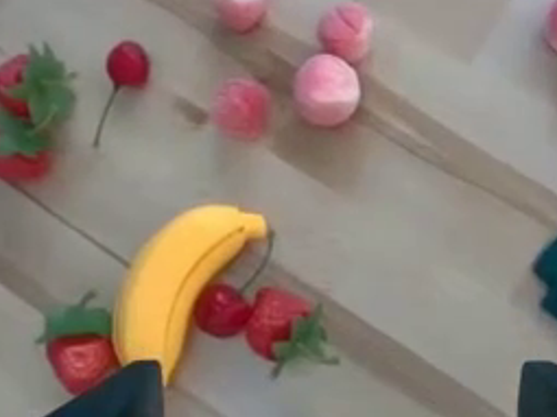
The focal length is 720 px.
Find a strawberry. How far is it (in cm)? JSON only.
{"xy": [81, 356], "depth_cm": 32.5}
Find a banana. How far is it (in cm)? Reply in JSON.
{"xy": [188, 252], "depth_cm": 32.4}
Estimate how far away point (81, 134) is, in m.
0.37
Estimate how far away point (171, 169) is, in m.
0.36
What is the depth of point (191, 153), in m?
0.36
